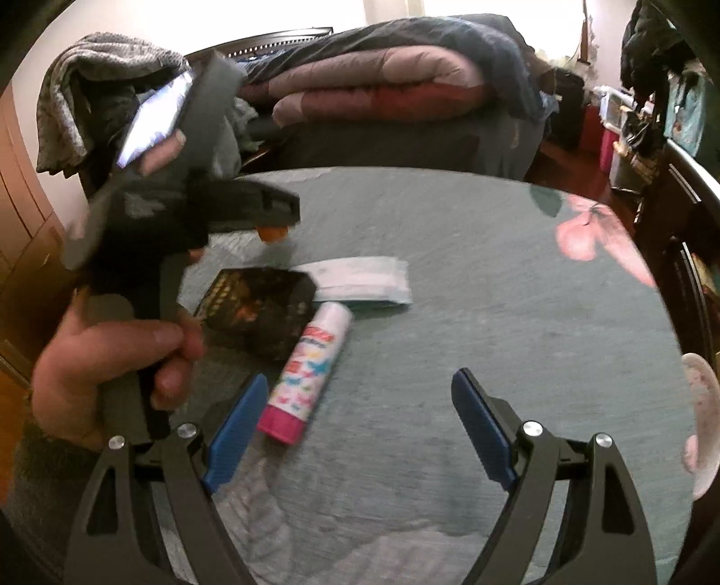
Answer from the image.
Find the depth of the point at 551,239.
A. 45.7 cm
B. 207.0 cm
C. 97.2 cm
D. 21.4 cm
Answer:
D
Compute the norm of the vector from the point at 343,137 to the point at 551,239.
A. 52.3 cm
B. 26.0 cm
Answer:
A
For this image, is the point at 150,414 less than 3.8 cm away from the camera?
A. Yes
B. No
Answer:
B
camera to the point at 395,372 distance pls
A. 15.6 cm
B. 7.7 cm
Answer:
A
